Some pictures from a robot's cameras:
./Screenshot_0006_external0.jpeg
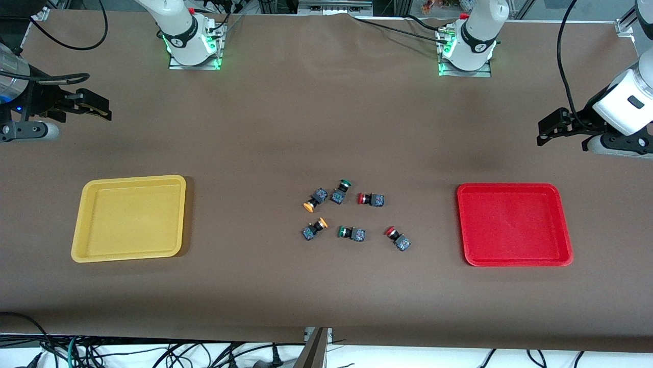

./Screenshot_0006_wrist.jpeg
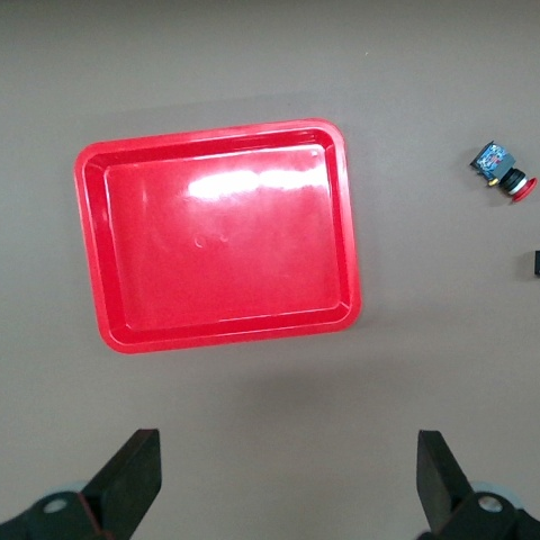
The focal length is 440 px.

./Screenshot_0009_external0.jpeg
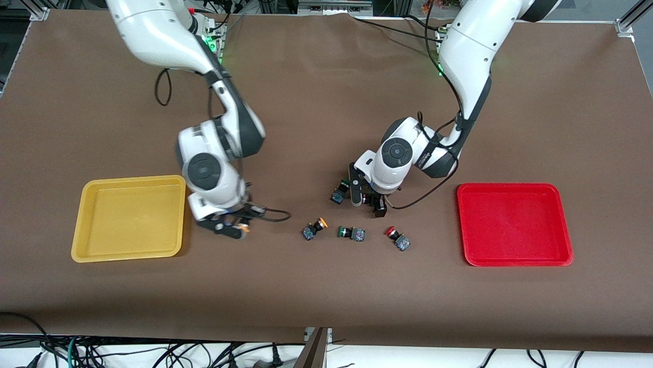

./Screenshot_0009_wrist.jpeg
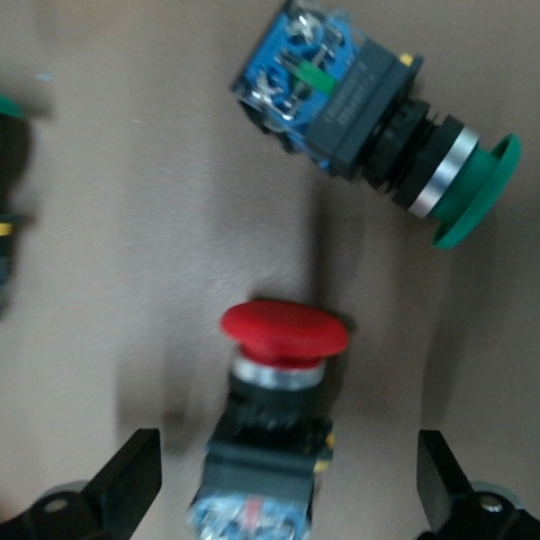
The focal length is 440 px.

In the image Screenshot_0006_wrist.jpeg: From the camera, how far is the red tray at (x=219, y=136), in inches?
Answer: 20.6
